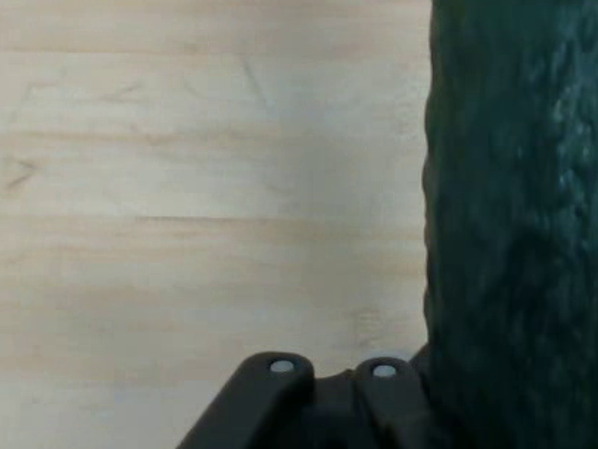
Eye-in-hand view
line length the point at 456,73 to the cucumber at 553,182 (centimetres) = 2.0
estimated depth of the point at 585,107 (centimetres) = 11.2
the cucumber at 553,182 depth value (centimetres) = 11.4
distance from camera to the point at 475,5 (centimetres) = 11.5
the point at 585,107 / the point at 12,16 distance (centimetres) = 20.0
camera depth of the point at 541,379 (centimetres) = 12.0
